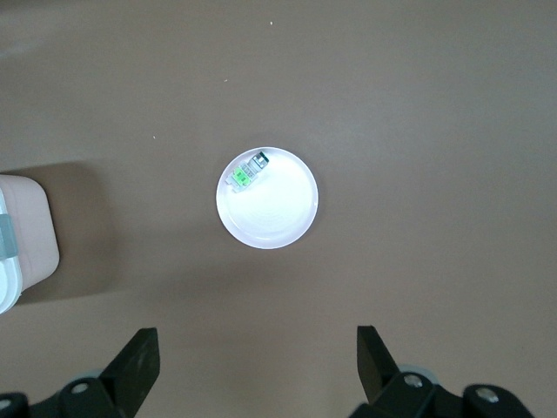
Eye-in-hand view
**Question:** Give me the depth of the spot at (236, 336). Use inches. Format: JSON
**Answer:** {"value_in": 25.9}

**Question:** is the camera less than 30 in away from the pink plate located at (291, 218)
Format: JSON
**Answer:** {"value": true}

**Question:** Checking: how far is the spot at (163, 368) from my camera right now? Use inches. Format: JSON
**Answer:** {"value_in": 26.3}

